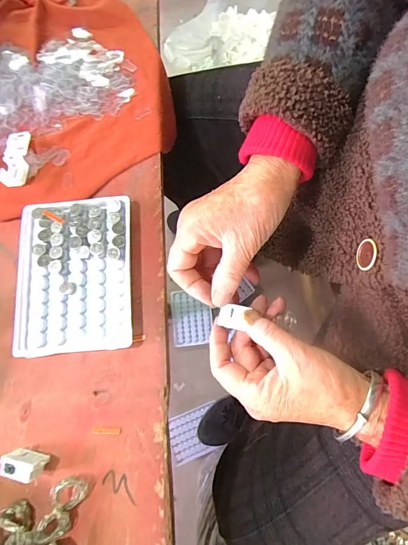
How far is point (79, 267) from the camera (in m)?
0.287
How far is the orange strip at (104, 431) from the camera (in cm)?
27.1
